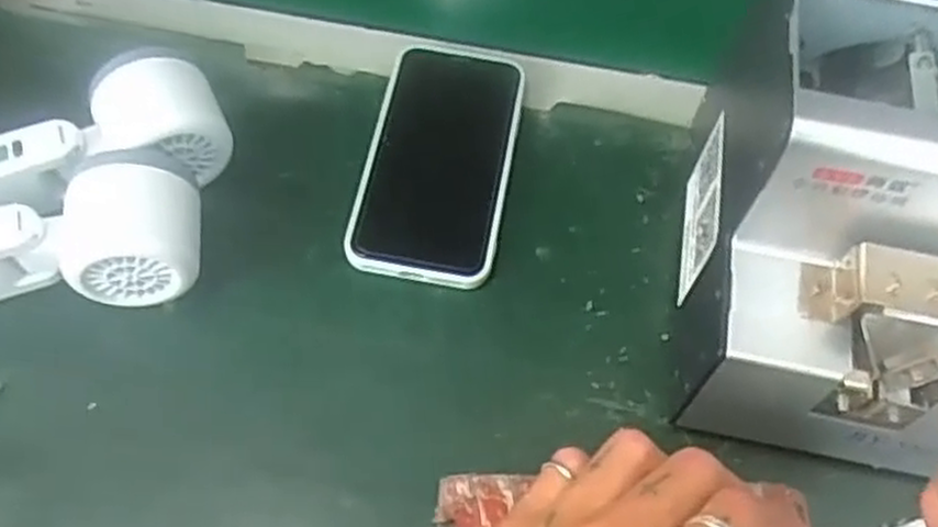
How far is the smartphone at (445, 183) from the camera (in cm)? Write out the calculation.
Opposite edges: (455, 50), (413, 280)
Physical span across the view ≈ 12.5 cm
Span in the image = √((455 - 413)² + (280 - 50)²) = 234 px
Focal length ≈ 860 px
Distance from the camera = focal length · physical span / span in the image = 860 · 12.5 / 234 = 45.9 cm
